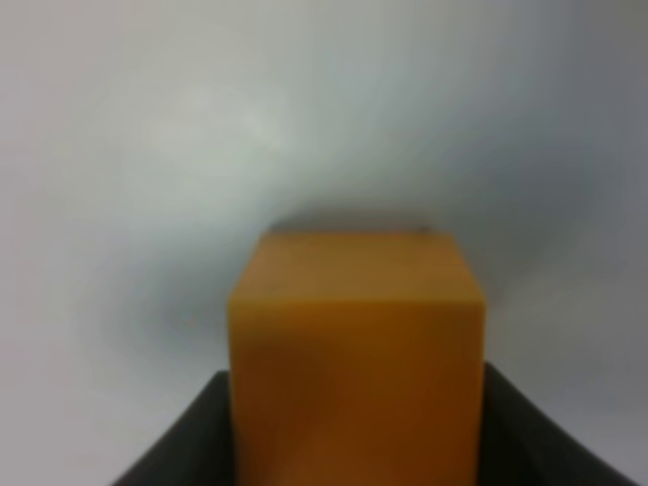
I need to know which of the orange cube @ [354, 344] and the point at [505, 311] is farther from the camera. The point at [505, 311]
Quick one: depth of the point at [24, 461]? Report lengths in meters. Around 0.148 m
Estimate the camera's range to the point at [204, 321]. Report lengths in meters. Around 0.135 m
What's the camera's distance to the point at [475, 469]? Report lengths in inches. Around 4.4 in
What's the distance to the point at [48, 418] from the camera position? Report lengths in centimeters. Around 14.4 cm
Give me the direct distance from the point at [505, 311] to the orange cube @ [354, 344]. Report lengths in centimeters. Around 4.4 cm
